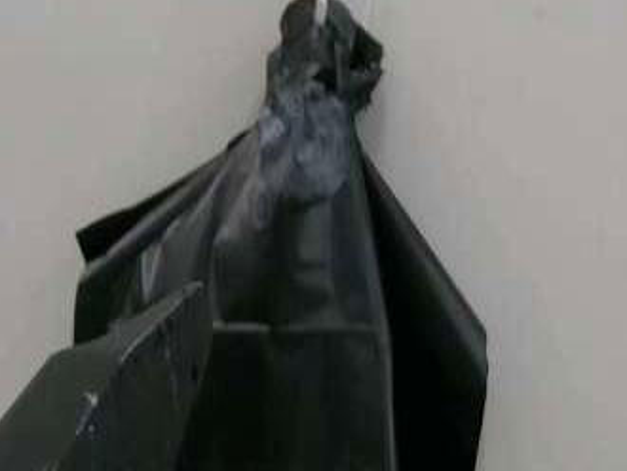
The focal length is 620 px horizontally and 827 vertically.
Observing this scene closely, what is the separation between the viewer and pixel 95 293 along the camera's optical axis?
47.0 centimetres

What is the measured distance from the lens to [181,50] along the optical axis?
47.9 cm

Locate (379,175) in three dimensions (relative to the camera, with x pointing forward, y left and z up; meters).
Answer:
(0.432, -0.047, 0.031)

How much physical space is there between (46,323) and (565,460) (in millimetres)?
408

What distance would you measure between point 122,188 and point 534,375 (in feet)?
1.068

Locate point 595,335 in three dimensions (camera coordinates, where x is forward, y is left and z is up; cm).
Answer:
(41.4, -20.1, -5.3)

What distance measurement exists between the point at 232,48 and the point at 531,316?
25.9cm

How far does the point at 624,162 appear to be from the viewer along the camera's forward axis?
403mm

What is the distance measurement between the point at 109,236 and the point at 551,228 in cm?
32.1

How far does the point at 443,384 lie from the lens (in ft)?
1.336

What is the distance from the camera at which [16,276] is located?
52.4 cm

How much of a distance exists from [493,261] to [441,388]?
79mm

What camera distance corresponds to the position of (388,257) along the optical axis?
422 millimetres

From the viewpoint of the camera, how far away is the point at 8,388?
0.531 metres

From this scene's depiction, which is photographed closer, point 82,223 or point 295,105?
point 295,105

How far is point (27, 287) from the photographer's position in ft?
1.713

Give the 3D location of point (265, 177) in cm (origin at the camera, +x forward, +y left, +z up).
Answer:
(40.2, 2.8, 2.7)

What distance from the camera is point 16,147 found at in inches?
20.32

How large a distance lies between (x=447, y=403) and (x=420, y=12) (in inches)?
7.99
